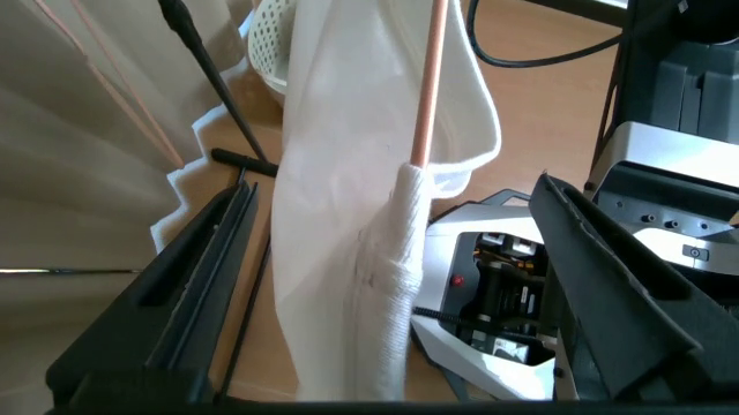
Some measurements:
Does the spot at pixel <523, 266> appear closer to the camera than the spot at pixel <12, 111> in this picture? No.
Say how much deeper the spot at pixel <277, 341> sits than the spot at pixel <597, 194>. Use m. No need to be exact. It's 0.75 m deeper.
Estimate how far the spot at pixel <523, 266> lies from the spot at pixel <562, 91> in the physical scene. Use m. No need to be exact. Somewhere around 0.74 m.
What is the distance between the camera and the spot at pixel <716, 45> (m)? No need to be exact. The spot at pixel <716, 45> sits about 0.47 m away.
What's nearer the camera in this picture, the spot at pixel <562, 91> or the spot at pixel <32, 300>? Pretty sure it's the spot at pixel <32, 300>.
Roughly how far is the spot at pixel <32, 300> from the spot at pixel <12, 111> in the actual scene (m)? No need to be exact. 0.36 m
